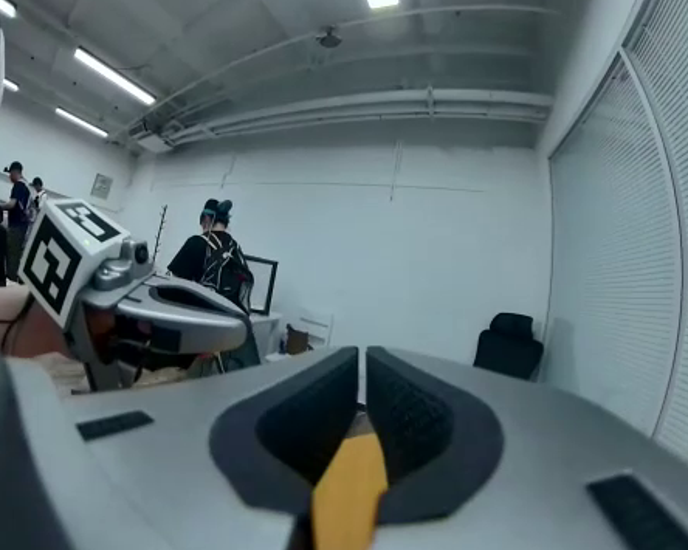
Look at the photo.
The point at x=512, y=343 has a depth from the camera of 156.0 centimetres.
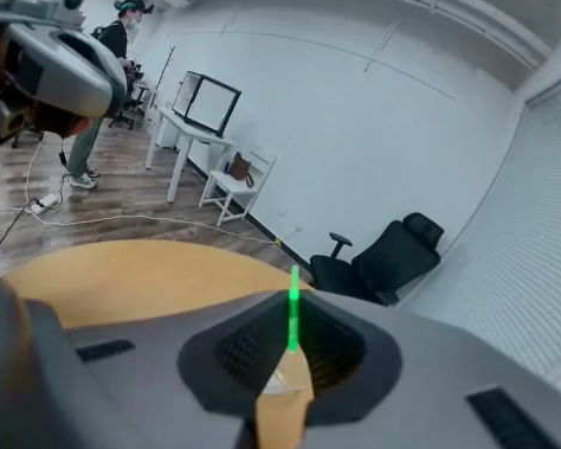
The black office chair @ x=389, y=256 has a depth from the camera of 134.5 centimetres.
